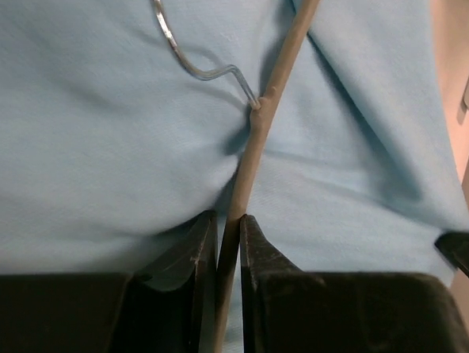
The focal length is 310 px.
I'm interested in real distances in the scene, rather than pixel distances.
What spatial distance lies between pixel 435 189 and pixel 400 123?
50mm

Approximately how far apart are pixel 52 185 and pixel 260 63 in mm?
110

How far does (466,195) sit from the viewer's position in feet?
1.676

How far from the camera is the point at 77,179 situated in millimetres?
110

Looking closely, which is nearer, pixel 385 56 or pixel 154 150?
pixel 154 150

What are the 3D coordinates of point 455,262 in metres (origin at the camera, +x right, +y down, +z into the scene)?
(0.151, 0.059, 0.205)

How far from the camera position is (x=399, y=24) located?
0.606 ft

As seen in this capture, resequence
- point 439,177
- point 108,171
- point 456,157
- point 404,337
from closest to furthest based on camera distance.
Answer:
point 404,337 → point 108,171 → point 439,177 → point 456,157

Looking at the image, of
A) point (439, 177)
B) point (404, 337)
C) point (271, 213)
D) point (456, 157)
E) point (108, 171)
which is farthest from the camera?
point (456, 157)

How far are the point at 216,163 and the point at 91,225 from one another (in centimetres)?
6.0

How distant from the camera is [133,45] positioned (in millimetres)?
118

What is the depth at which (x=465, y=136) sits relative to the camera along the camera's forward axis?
1.407 ft

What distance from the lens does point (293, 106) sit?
171mm

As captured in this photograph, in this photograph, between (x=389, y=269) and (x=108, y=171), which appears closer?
(x=108, y=171)

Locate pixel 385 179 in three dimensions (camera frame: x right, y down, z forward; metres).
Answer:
(0.099, 0.002, 0.200)

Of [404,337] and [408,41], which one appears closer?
[404,337]

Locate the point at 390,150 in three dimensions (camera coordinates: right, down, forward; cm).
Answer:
(9.8, -1.7, 19.2)

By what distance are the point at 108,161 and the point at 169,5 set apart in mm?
65

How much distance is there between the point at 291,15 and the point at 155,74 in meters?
0.087

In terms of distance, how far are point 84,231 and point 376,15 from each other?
0.191m

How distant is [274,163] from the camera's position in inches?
6.64

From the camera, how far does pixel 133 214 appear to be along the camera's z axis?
0.408ft

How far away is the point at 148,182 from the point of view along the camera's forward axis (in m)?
0.127
